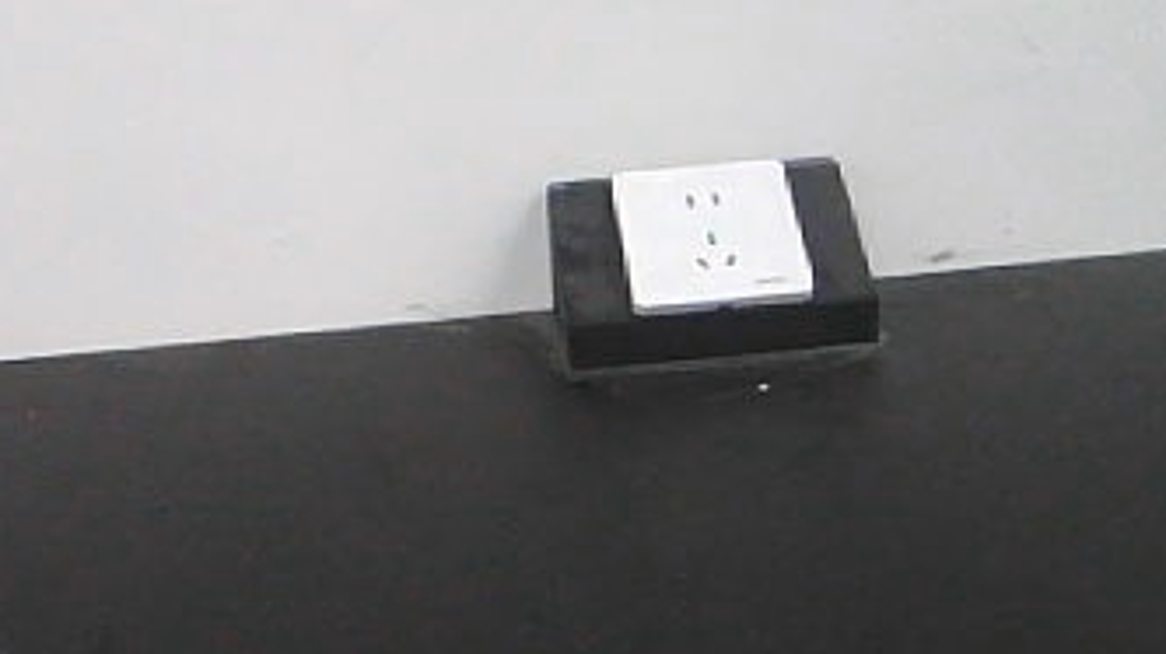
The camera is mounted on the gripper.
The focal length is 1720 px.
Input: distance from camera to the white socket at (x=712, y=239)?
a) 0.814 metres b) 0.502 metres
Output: a
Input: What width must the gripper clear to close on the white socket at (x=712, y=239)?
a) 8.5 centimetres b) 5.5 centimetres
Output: a
